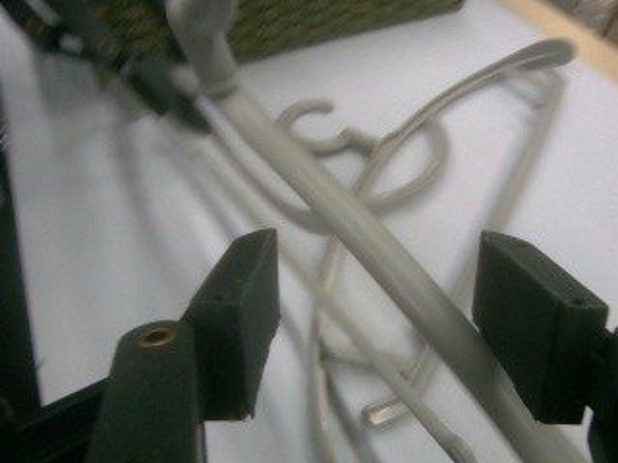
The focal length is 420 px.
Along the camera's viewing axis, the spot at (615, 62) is 40.8 cm out.
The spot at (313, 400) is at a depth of 20.9 cm.
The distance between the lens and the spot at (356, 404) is 20.9 cm.
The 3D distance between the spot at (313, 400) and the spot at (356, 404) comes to 2.1 cm.
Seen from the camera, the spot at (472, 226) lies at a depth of 27.2 cm.
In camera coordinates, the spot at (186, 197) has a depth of 28.8 cm.
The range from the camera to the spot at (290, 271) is 25.4 cm.
